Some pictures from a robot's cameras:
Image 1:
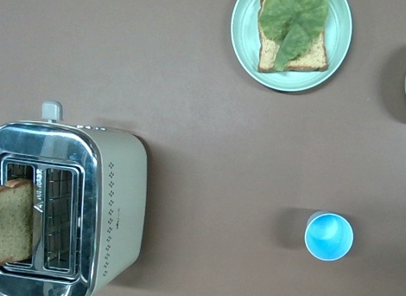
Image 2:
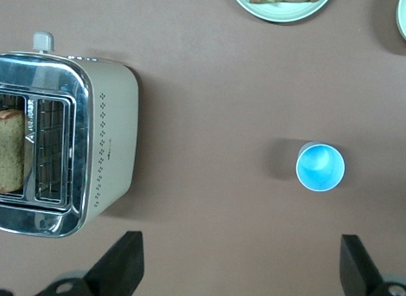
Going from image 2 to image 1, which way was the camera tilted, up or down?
up
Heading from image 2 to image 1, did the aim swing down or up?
up
